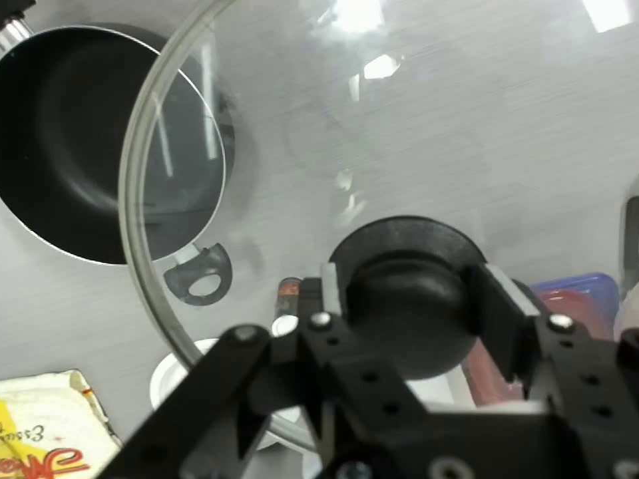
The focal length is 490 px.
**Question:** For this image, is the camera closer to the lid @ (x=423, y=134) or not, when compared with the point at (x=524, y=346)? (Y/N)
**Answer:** N

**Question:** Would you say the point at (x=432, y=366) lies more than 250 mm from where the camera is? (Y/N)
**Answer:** N

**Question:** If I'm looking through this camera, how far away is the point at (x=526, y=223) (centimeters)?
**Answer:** From the viewpoint of this photo, the point at (x=526, y=223) is 62.5 cm away.

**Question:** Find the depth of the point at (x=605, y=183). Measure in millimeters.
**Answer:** The point at (x=605, y=183) has a depth from the camera of 600 mm.

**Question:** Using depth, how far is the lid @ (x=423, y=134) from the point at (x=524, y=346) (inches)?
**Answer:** The distance separating the lid @ (x=423, y=134) and the point at (x=524, y=346) is roughly 18.5 in.

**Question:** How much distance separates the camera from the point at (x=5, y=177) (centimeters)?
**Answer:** Looking through the camera, the point at (x=5, y=177) is about 51.7 cm away.

